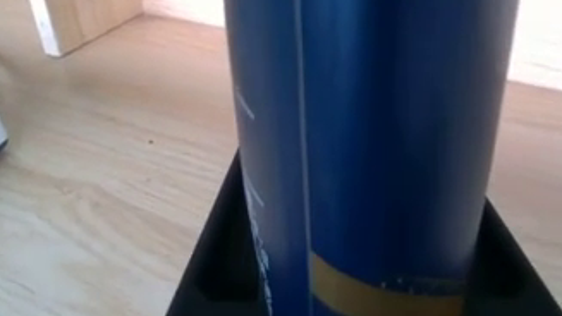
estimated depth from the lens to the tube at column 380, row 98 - 0.052 m
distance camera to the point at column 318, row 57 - 0.052 m
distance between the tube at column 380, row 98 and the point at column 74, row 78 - 0.427 m
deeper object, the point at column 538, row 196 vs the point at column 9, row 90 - The point at column 9, row 90
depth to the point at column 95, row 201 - 0.316 m
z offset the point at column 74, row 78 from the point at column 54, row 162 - 0.091 m
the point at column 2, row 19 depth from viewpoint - 0.539 m
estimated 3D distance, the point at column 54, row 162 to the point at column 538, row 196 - 0.280 m
